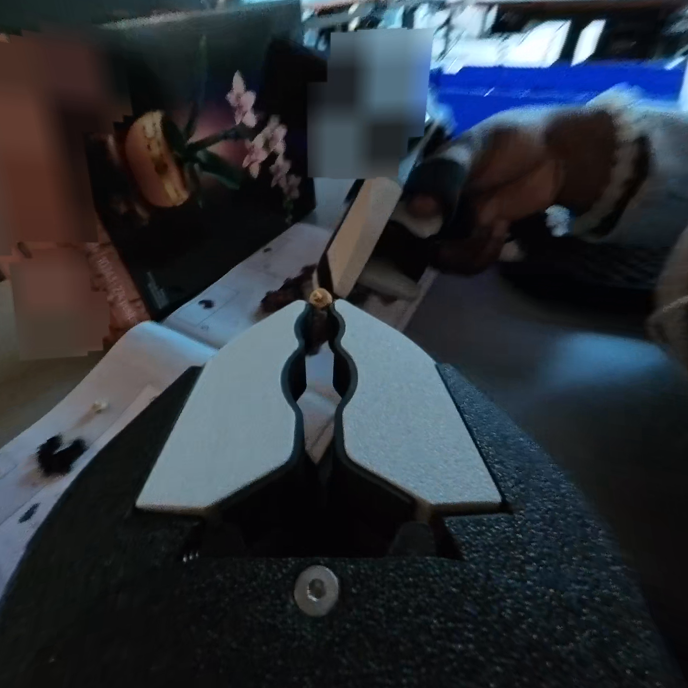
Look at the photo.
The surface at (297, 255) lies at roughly 36.4 cm from the camera.
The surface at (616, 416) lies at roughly 23.6 cm from the camera.
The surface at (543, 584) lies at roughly 5.7 cm from the camera.
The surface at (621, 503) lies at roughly 20.0 cm from the camera.
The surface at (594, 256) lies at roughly 32.4 cm from the camera.
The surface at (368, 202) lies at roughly 15.7 cm from the camera.
